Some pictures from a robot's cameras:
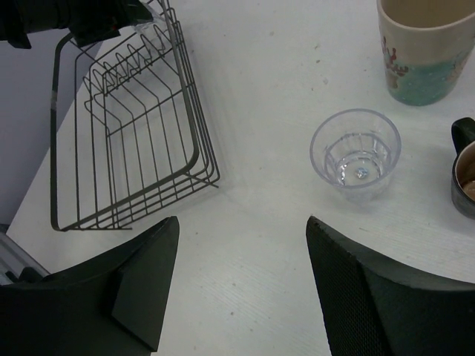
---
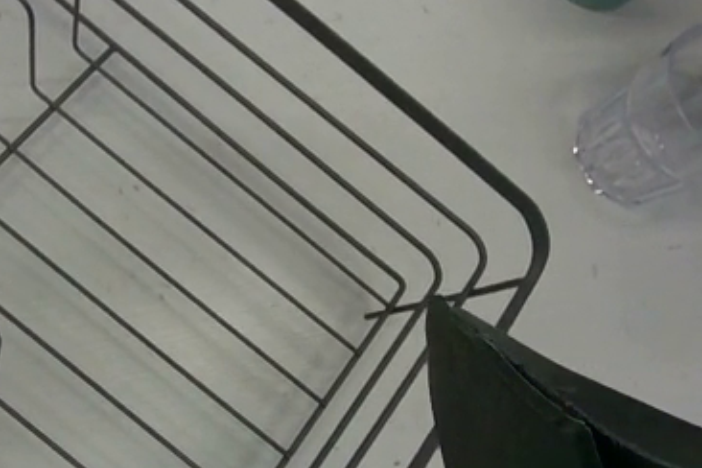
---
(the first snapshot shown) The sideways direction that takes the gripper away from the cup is left.
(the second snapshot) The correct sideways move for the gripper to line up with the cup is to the right.
